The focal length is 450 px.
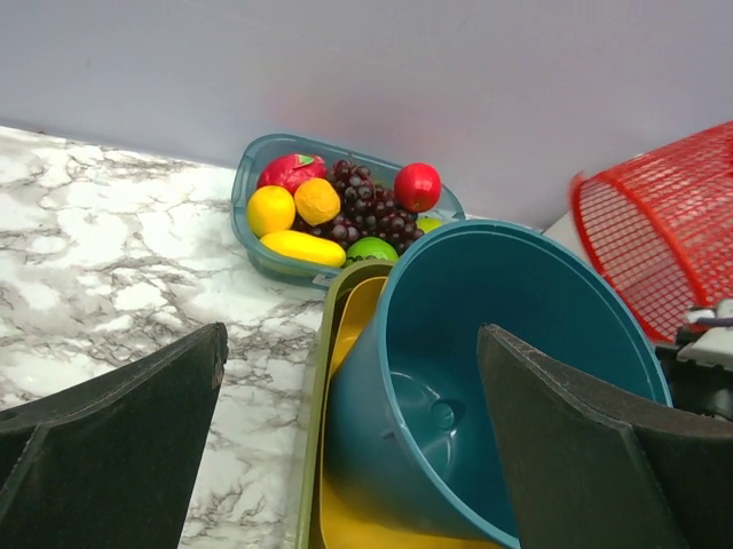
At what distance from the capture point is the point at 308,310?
2.081 ft

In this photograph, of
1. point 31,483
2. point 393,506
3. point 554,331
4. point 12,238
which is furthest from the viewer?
point 12,238

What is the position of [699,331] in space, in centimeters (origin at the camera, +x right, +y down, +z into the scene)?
(27.6, 4.3, 37.1)

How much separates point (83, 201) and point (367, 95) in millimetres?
419

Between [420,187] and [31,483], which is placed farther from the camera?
[420,187]

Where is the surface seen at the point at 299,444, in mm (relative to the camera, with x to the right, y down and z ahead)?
(-82, 194, 527)

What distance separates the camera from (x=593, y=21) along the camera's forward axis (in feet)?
1.986

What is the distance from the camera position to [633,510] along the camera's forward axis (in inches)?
2.54

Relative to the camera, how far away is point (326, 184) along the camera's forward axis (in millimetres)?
629

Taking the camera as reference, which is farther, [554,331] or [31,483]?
[554,331]

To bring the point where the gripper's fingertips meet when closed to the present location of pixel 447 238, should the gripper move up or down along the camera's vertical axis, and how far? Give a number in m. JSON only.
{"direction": "up", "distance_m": 0.052}

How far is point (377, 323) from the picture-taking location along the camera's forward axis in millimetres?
295

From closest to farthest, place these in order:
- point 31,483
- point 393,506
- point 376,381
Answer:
point 31,483 → point 376,381 → point 393,506

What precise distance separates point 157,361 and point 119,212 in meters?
0.583

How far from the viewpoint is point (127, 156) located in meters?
0.658

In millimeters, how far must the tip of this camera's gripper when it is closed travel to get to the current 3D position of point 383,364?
136

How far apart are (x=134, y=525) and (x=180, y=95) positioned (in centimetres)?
64.6

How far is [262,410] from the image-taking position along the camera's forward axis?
21.00 inches

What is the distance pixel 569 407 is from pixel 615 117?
0.815 meters

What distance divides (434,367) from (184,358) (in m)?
0.467

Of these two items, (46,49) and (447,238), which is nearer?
(447,238)

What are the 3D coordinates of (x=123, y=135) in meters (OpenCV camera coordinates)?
(-0.363, -0.213, 0.655)

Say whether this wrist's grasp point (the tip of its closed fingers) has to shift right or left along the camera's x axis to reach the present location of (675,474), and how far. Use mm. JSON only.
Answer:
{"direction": "right", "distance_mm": 44}

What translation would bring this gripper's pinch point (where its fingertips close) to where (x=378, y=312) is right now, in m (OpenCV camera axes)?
(0.012, 0.003, 0.149)

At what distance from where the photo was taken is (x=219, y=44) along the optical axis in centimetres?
57.1

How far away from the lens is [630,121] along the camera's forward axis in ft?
2.480

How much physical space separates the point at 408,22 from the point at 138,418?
0.615 metres
